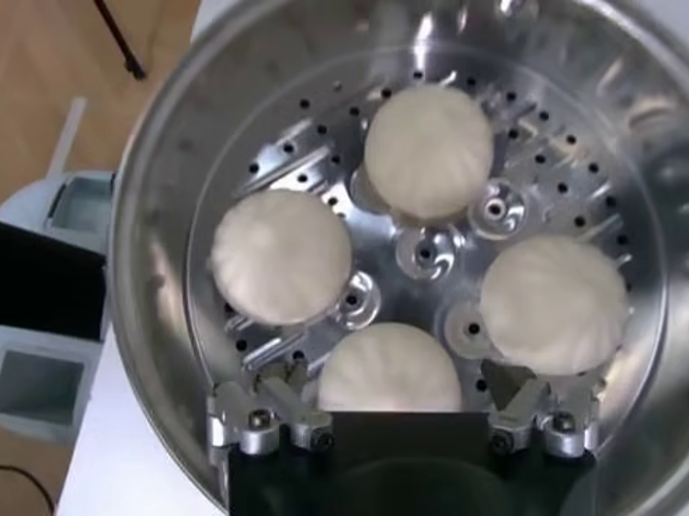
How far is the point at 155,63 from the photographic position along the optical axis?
4.564ft

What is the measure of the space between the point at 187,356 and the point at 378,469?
143 mm

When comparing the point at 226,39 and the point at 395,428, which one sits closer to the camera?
the point at 395,428

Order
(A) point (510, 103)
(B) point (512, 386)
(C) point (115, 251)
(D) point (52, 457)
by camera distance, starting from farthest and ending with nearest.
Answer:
(D) point (52, 457) > (A) point (510, 103) > (C) point (115, 251) > (B) point (512, 386)

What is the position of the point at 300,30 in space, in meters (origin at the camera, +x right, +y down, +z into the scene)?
(-0.024, -0.130, 0.268)

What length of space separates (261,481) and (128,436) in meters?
0.33

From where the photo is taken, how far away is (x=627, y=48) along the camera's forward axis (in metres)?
0.23

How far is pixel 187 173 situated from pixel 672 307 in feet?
0.86

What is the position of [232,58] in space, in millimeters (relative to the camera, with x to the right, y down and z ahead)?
(-59, -105, 250)

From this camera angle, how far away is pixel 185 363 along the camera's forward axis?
0.24 meters

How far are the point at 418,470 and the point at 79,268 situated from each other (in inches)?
36.01

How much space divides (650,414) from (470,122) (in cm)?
17.0

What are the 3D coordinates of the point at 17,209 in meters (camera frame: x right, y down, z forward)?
(-0.707, -0.104, 1.050)

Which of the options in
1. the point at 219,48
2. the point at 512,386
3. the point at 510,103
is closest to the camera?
the point at 512,386

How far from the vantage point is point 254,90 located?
281 millimetres

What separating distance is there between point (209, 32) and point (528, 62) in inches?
7.42

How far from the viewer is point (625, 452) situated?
0.20 metres

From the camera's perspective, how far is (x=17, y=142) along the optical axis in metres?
1.37

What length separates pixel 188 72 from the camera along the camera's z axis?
0.770 feet

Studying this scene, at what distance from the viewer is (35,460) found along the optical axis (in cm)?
118.1

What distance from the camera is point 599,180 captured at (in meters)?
0.27

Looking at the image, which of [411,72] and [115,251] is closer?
[115,251]

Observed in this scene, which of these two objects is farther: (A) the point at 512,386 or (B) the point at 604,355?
(B) the point at 604,355
